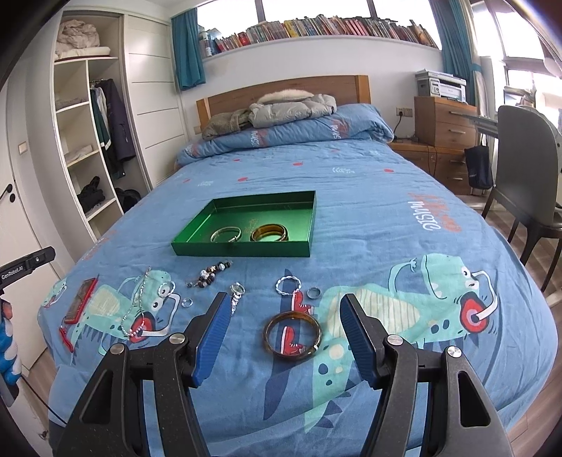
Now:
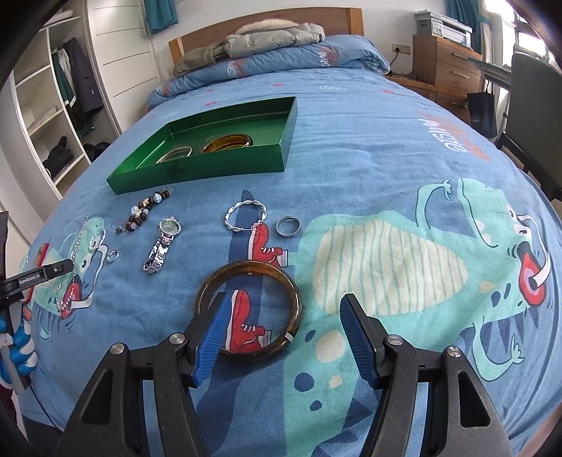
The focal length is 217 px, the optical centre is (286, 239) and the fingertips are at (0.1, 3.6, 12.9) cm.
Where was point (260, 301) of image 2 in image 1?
[300, 332]
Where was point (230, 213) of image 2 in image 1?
[279, 283]
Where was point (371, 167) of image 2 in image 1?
[365, 253]
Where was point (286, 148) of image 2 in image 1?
[311, 239]
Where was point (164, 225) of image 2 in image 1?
[233, 287]
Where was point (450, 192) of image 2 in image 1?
[415, 267]
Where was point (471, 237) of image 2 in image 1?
[426, 294]
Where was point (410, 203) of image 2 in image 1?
[385, 278]
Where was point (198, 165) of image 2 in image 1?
[250, 247]
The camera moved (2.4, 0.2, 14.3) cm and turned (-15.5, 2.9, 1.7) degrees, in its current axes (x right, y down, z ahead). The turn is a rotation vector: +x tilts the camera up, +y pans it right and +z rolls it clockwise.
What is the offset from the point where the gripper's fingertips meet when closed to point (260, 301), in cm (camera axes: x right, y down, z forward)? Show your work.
In image 1: (300, 332)
Lens distortion: too large to triangulate
Estimated depth ≈ 14.5 cm
Right of the camera ≈ -1.7 cm
Down from the camera ≈ 4.3 cm
From the fingertips = (right, down, depth) - fingertips = (-1.7, 4.3, 14.5) - (0.1, 3.6, 12.9) = (-1.8, 0.7, 1.6) cm
If I closed now, would that point be between the fingertips? maybe
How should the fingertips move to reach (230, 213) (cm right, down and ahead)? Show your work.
In image 1: (279, 283)
Lens distortion: small
Corrected for the turn = (279, 283) rotated by (15.5, -2.9, -1.7) degrees = (269, 224)
Disparity in x = 269 - 230 = 39 px
Pixels from centre = 269 - 286 = -17 px
Depth = (focal length · move right - pixels from centre · move ahead) / disparity = (217 · 2.4 - (-17) · 14.3) / 39 = (520.8 - (-243.1)) / 39 = 763.9 / 39 = 19.6 cm
Right of the camera = (x - centre x) · depth / focal length = (230 - 286) · 19.6 / 217 = -5.1 cm
Down from the camera = (y - centre y) · depth / focal length = (213 - 239) · 19.6 / 217 = -2.3 cm
From the fingertips = (right, down, depth) - fingertips = (-5.1, -2.3, 19.6) - (0.1, 3.6, 12.9) = (-5.2, -5.9, 6.7) cm
If I closed now, would that point be between the fingertips? no
